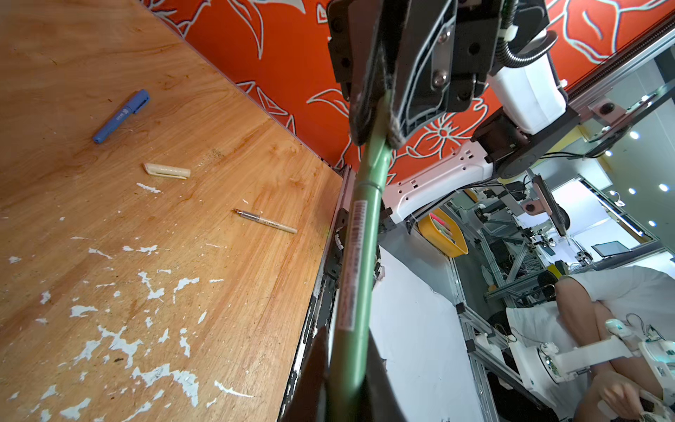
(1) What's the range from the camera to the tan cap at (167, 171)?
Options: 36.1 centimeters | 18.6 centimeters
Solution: 36.1 centimeters
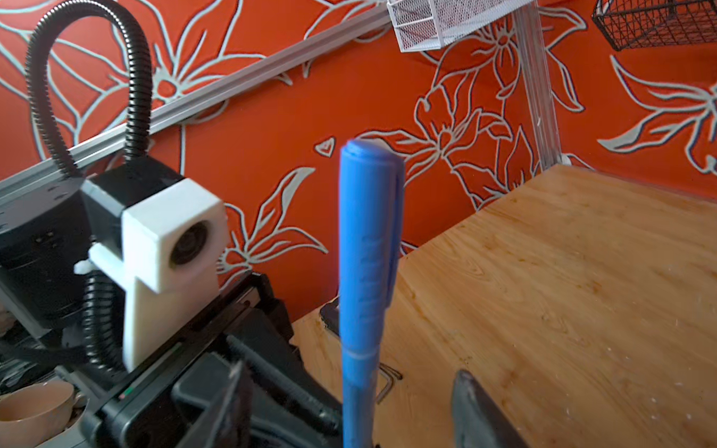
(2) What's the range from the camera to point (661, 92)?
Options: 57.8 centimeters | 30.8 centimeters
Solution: 57.8 centimeters
